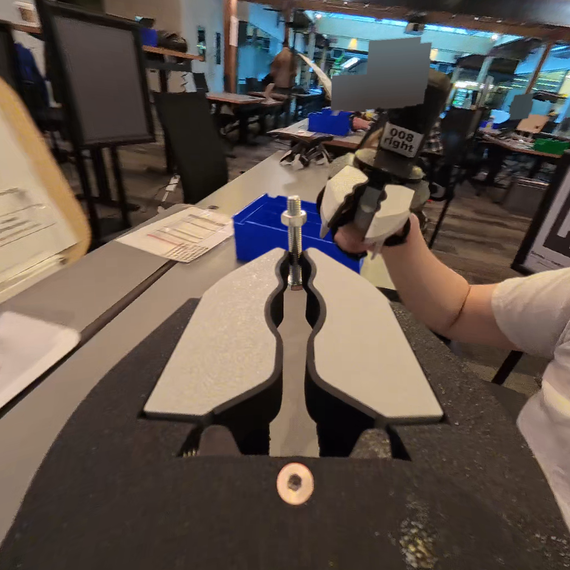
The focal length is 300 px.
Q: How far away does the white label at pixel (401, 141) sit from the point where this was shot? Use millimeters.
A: About 302 millimeters from the camera.
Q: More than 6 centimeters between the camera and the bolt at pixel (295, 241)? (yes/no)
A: yes
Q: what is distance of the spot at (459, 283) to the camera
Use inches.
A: It's 18.7 inches away.
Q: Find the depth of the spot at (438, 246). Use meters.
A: Looks like 2.650 meters.
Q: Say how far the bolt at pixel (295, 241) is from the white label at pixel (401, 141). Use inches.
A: Estimated: 9.6 inches.
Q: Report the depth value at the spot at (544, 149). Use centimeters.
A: I'd say 350.0 centimeters.
